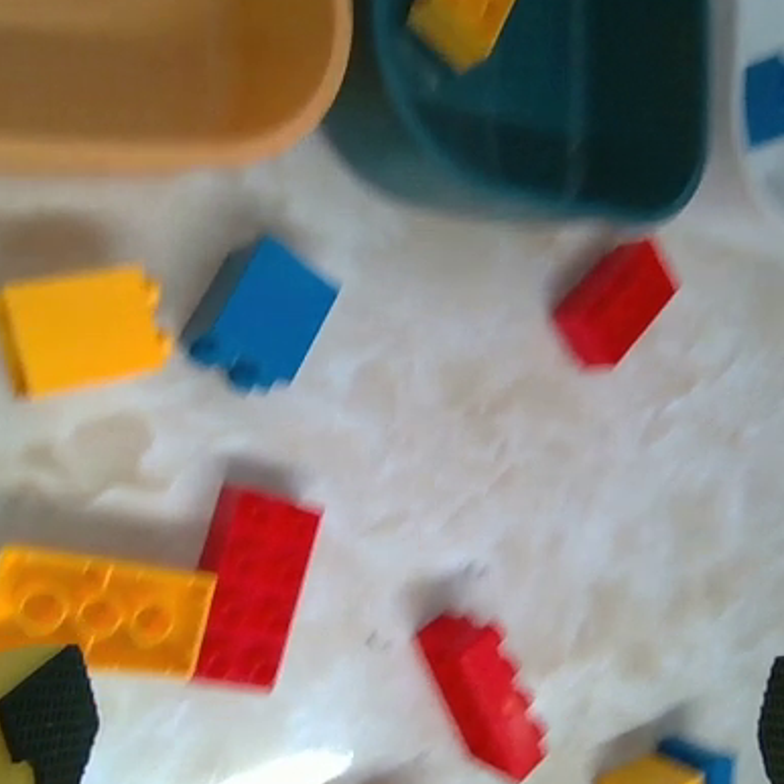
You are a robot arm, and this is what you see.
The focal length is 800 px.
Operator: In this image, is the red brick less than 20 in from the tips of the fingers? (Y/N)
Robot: Y
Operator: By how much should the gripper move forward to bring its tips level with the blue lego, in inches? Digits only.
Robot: 14.4
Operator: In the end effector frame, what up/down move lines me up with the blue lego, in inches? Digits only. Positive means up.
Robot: 1.3
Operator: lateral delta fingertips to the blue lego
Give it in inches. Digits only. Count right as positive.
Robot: 7.1
